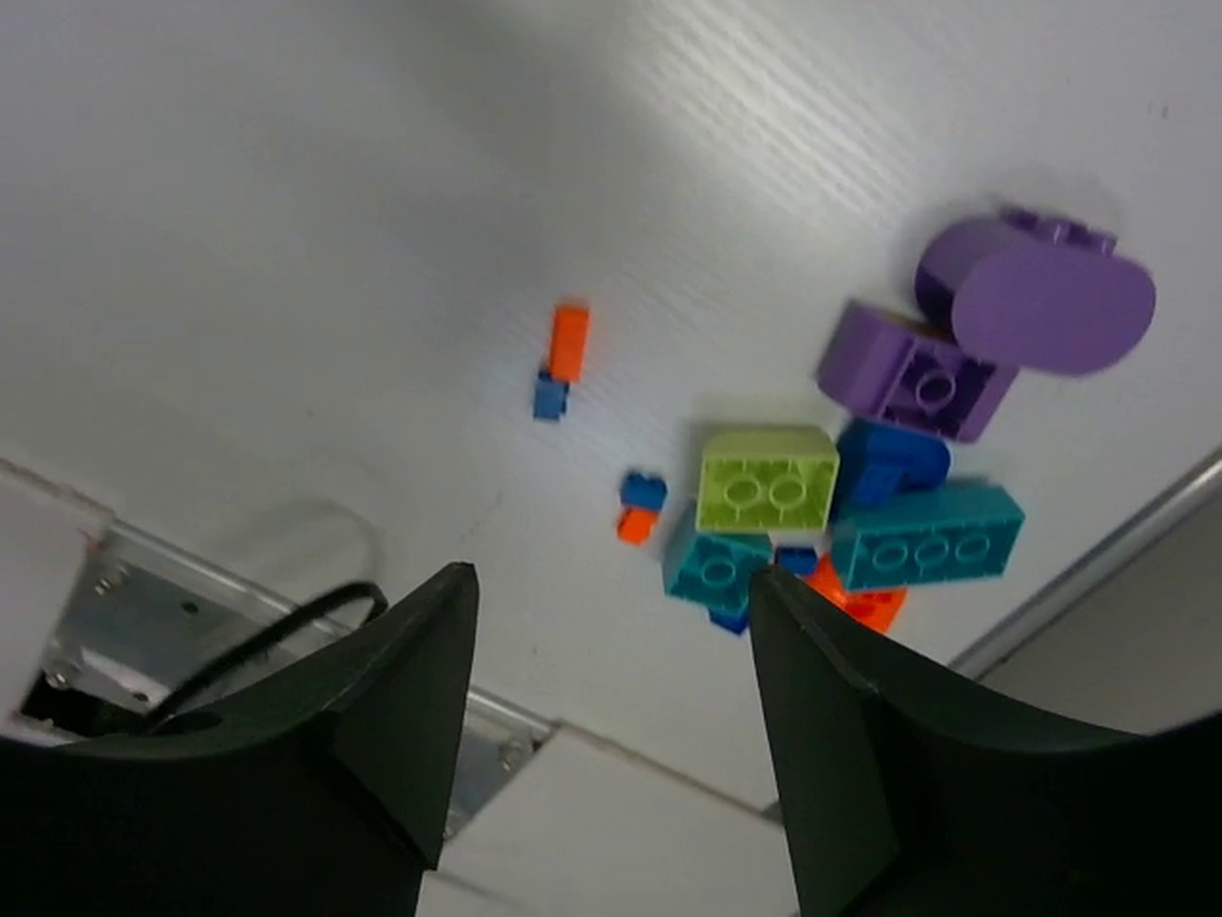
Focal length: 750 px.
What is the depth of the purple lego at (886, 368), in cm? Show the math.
Real size ~ 5.8 cm
Endpoints: (830, 342), (990, 416)
Size in the image = sqrt((990 - 830)**2 + (416 - 342)**2) = 176 px
Depth = focal length * real size / size in the image = 750 * 5.8 / 176 = 24.7 cm
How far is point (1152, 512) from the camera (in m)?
0.301
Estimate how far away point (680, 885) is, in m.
0.406
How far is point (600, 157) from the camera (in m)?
0.225
